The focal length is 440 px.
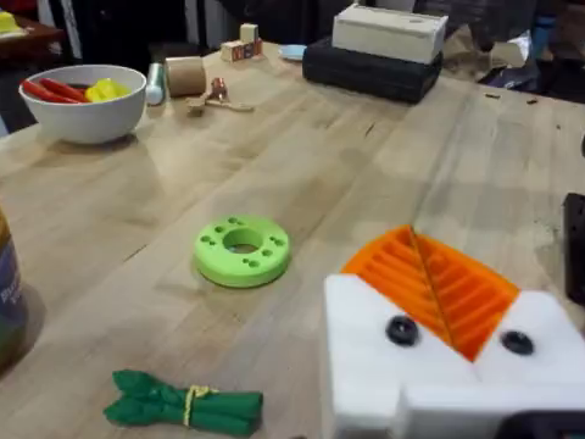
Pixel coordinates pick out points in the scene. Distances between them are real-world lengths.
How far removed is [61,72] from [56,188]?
8.37 inches

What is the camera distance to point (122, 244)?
0.437 m

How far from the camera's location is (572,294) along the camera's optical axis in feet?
1.312

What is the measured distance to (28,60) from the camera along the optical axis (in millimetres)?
1504

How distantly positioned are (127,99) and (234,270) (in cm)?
30.7

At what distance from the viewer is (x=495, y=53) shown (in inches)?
41.52

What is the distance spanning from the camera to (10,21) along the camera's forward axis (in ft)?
4.626

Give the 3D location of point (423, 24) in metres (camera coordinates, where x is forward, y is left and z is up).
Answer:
(0.779, -0.231, 0.342)

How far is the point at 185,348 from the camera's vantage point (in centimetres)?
34.0

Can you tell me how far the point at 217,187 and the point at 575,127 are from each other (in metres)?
0.603

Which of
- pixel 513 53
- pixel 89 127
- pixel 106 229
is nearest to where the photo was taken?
pixel 106 229

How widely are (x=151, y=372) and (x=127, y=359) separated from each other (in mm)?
23

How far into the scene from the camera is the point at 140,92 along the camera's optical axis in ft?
1.925

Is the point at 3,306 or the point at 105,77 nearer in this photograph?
the point at 3,306

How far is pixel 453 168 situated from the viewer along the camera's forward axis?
59.2 cm

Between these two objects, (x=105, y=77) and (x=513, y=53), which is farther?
(x=513, y=53)

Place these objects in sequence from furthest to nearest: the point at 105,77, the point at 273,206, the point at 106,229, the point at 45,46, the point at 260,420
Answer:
the point at 45,46
the point at 105,77
the point at 273,206
the point at 106,229
the point at 260,420

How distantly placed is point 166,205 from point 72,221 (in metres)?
0.094

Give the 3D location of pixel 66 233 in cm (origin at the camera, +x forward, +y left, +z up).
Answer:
(44.8, 22.5, -1.4)

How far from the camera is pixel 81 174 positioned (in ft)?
1.765

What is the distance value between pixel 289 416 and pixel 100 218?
294mm

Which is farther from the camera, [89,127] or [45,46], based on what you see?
[45,46]

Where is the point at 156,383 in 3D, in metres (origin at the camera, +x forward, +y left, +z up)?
(0.297, 0.090, -0.109)
